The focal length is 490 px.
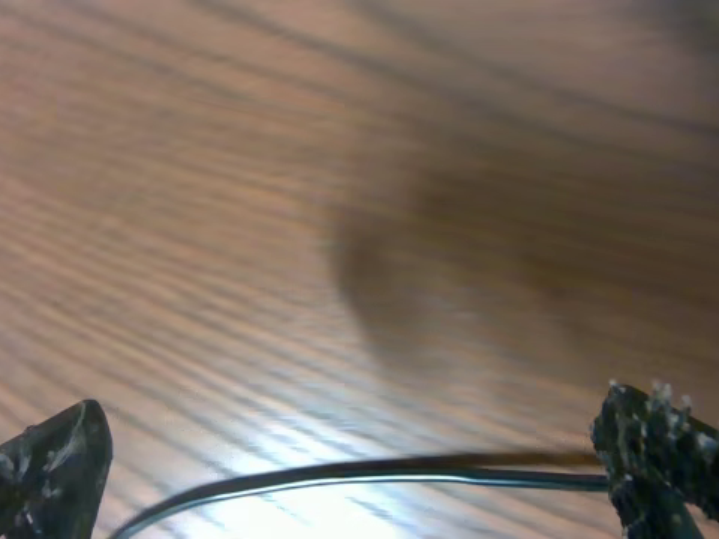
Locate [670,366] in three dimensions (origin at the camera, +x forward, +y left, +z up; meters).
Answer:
(0.143, -0.089, -0.028)

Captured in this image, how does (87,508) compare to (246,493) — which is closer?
(87,508)

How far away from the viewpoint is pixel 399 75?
16.5 centimetres

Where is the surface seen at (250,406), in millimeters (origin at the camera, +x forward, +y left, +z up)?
(168, 38, -48)

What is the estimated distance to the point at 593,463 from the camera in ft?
0.476

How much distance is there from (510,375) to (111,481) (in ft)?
0.489

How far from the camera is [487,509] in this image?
15.0 centimetres

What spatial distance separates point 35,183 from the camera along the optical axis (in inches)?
7.64

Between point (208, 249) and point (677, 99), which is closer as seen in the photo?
point (677, 99)

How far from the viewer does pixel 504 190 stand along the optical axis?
156mm

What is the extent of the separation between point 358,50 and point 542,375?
0.406 ft

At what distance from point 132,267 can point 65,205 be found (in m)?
0.042

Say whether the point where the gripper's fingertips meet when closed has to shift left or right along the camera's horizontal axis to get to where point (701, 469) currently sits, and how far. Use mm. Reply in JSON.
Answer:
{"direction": "right", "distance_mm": 52}

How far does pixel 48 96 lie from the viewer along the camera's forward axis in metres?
0.196

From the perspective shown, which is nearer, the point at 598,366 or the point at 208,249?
the point at 598,366

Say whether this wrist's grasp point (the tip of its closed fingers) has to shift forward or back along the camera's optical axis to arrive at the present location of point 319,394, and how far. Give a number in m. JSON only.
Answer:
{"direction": "forward", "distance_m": 0.068}

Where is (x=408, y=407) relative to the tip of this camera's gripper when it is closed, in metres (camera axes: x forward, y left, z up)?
(0.062, -0.020, -0.010)

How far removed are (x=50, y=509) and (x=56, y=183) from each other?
6.04 inches

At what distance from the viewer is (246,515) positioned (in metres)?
0.166

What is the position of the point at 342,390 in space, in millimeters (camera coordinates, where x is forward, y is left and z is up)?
(162, 6, -40)

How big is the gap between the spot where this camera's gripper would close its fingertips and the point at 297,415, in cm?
7.3

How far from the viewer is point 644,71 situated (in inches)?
5.89

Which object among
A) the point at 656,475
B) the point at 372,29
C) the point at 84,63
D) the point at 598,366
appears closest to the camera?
the point at 656,475

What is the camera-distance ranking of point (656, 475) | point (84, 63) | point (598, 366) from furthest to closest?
1. point (84, 63)
2. point (598, 366)
3. point (656, 475)

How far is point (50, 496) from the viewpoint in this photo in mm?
76

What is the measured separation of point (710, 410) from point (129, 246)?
0.198 m

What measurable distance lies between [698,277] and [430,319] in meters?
0.078
